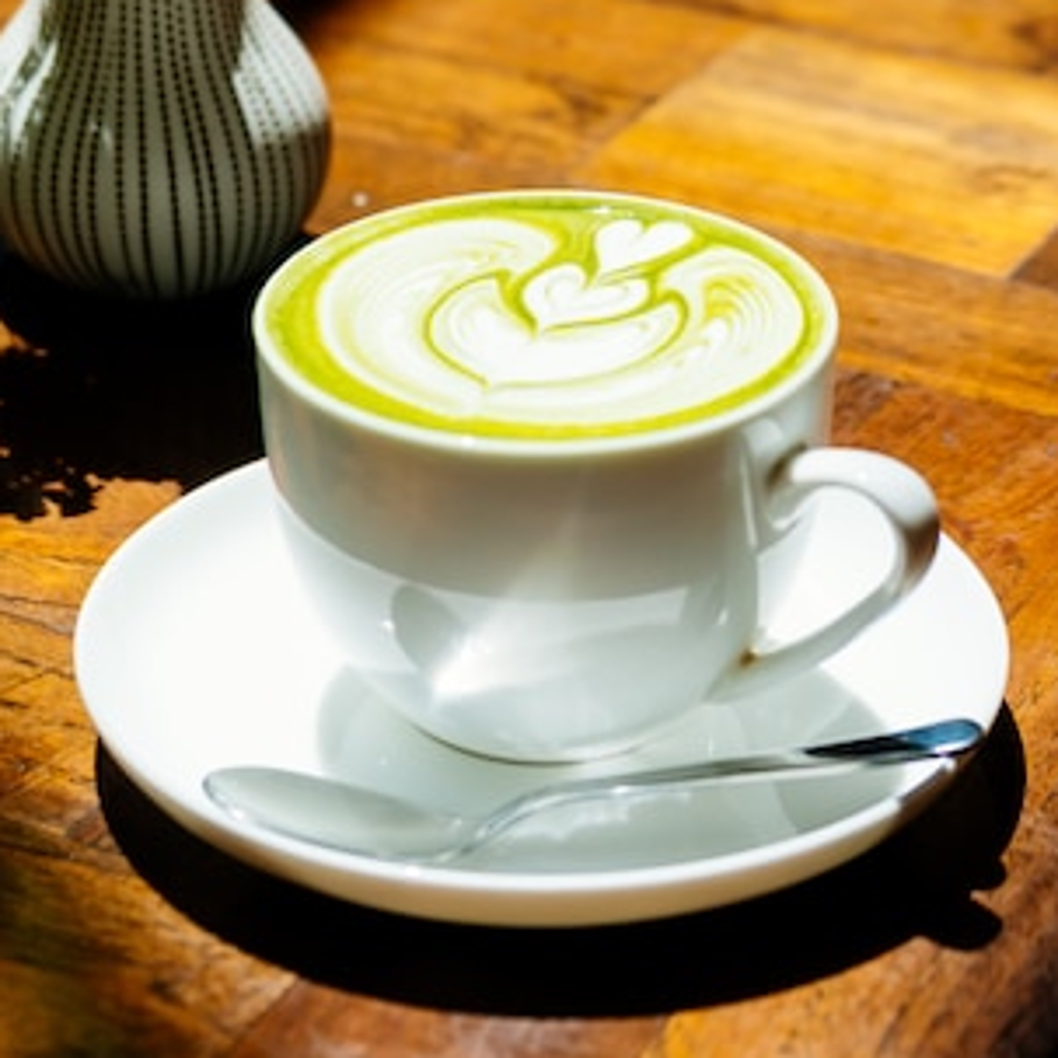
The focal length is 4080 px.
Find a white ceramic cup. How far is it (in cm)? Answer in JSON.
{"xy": [560, 462], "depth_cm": 63.8}
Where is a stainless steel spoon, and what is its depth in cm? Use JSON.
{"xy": [469, 832], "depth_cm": 65.5}
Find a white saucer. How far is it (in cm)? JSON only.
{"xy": [295, 703], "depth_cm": 69.9}
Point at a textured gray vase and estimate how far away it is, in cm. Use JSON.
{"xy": [148, 109], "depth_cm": 85.2}
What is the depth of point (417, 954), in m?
0.646
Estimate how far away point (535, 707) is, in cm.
66.2
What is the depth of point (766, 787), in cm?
66.8
